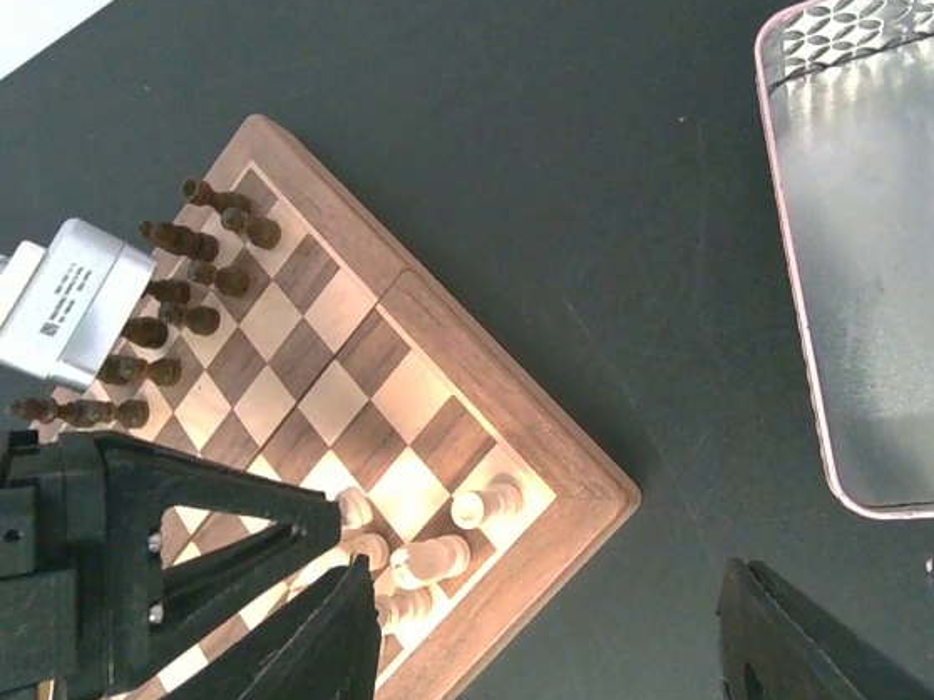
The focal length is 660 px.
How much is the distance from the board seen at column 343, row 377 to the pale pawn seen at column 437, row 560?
10.1cm
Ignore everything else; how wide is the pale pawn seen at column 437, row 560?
1.6cm
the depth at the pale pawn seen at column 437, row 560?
24.9cm
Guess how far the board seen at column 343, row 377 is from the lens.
30.3cm
